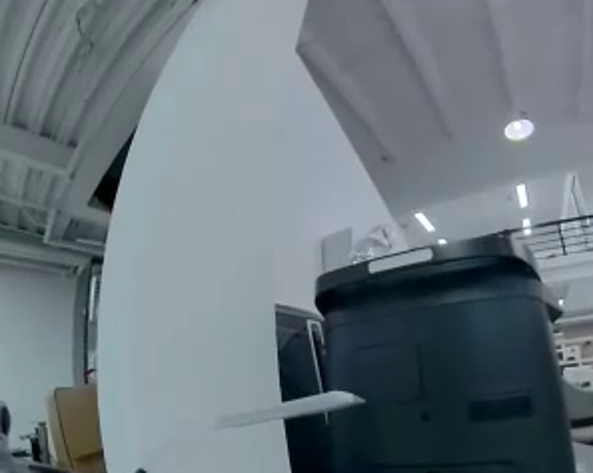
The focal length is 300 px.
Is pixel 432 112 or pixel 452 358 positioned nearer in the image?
pixel 452 358

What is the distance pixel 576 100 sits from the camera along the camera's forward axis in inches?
146.68

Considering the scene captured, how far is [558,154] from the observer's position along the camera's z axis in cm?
432.5

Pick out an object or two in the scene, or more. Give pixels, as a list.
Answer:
- white blade (290,414)

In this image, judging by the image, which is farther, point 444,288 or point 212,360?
point 444,288

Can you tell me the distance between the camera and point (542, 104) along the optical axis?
13.410 feet

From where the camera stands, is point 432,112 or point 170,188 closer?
point 170,188

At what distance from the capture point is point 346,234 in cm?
220.8

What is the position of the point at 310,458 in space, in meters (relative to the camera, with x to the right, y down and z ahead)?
(-0.011, 0.651, 0.782)

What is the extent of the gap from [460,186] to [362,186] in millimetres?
3403

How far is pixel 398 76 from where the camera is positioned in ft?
15.618

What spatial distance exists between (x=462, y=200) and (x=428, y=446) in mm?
6006

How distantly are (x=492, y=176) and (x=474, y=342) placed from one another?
5892 millimetres

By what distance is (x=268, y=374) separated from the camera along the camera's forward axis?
1.630 feet

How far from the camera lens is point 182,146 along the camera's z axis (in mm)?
530

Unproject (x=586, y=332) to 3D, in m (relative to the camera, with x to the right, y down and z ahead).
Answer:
(5.223, 1.424, 3.646)

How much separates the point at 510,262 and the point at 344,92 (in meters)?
5.345

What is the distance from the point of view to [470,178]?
540.8cm
